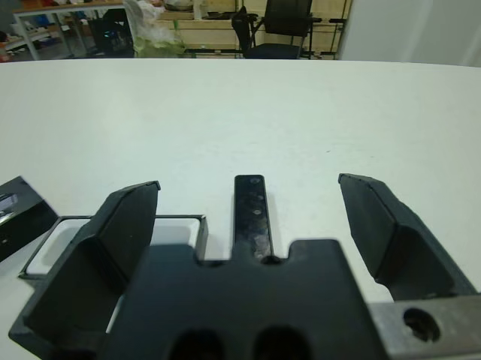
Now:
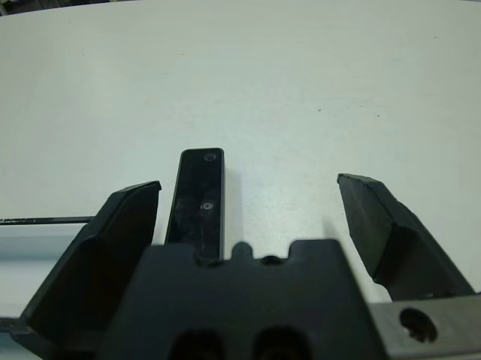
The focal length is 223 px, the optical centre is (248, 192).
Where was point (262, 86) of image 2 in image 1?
[283, 132]
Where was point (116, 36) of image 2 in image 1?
[162, 88]
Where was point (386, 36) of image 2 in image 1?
[376, 96]
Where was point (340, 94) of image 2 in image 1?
[343, 140]
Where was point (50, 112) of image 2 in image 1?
[122, 144]
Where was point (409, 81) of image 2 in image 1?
[395, 132]
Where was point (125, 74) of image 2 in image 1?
[176, 119]
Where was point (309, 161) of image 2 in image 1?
[323, 187]
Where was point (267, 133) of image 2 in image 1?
[291, 167]
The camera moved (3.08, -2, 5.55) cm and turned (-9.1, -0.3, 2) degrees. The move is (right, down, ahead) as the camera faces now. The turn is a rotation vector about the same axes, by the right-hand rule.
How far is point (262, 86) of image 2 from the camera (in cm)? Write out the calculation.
Same point in image 1: (283, 132)
Lens distortion: small
Corrected for the turn = (283, 132) rotated by (9.1, 0.3, -2) degrees = (283, 91)
Parallax in x = 283 - 262 = 21 px
Pixels from centre = 283 - 248 = 35 px
Depth = (focal length · move right - pixels from centre · move ahead) / parallax = (223 · 3.08 - 35 · 5.55) / 21 = (686.84 - 194.25) / 21 = 492.59 / 21 = 23.5 cm
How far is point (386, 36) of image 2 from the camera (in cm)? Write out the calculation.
Same point in image 1: (376, 96)
Lens distortion: small
Corrected for the turn = (376, 96) rotated by (9.1, 0.3, -2) degrees = (385, 45)
Parallax in y = 45 - 36 = 9 px, too small to triangulate
Estimated depth ≈ 30.0 cm
